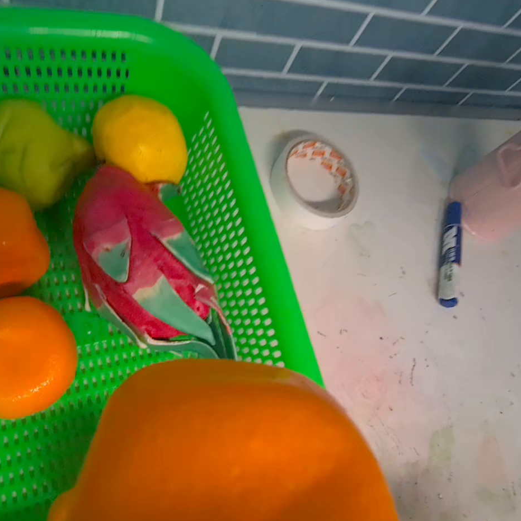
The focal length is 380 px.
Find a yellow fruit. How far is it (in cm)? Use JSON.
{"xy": [141, 137], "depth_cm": 27.9}
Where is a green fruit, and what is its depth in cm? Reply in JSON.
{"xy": [24, 149], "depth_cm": 26.2}
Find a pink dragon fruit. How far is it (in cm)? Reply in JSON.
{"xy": [138, 259], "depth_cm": 24.4}
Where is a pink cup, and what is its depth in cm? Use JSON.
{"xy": [505, 189], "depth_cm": 40.8}
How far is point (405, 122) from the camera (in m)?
0.486
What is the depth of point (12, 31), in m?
0.249
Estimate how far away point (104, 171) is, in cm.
26.4
